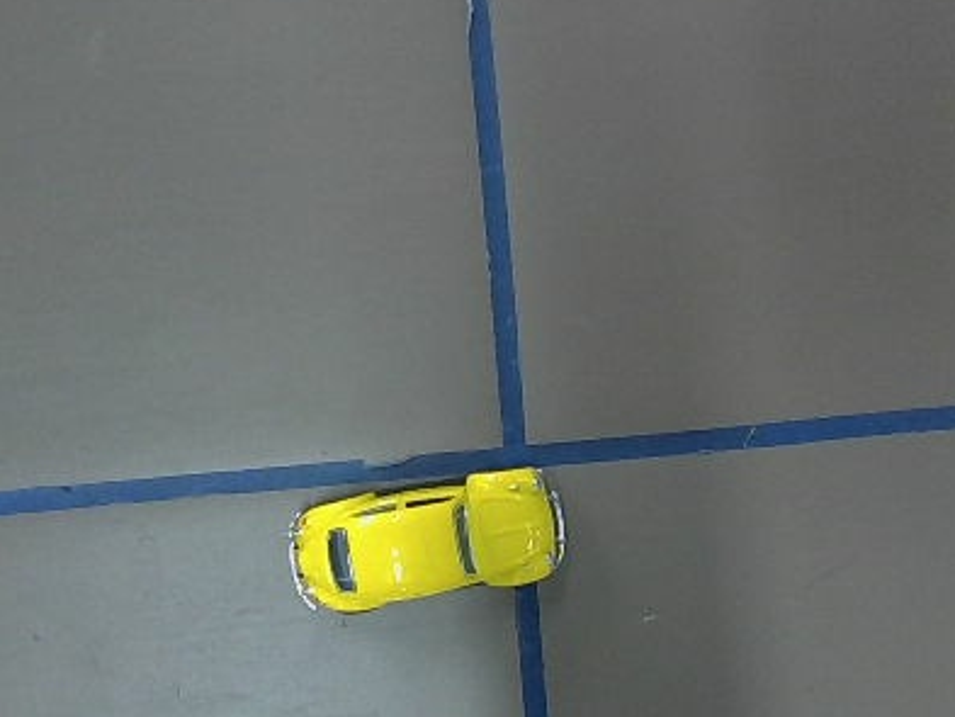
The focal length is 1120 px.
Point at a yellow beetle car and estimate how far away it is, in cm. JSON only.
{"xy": [370, 552], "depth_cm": 43.8}
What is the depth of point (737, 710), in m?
0.485
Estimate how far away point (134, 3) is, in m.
0.462
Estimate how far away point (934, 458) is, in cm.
48.1
